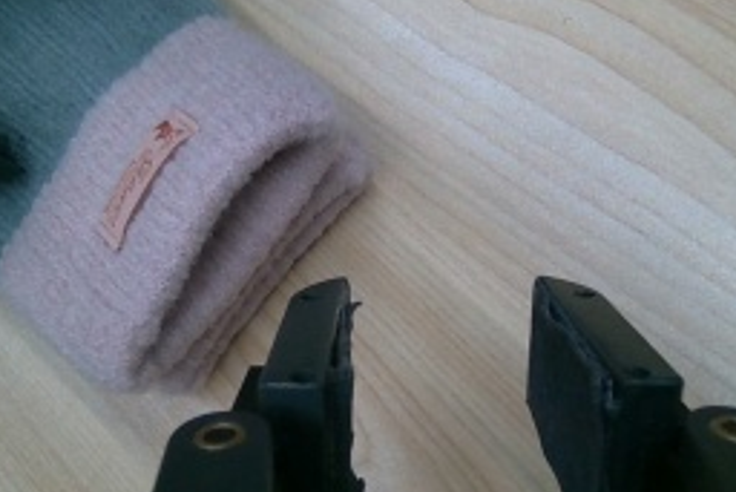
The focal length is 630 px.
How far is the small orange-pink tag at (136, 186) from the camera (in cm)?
13.4
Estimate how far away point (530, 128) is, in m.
0.163
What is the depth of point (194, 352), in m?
0.146
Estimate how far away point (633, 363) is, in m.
0.073
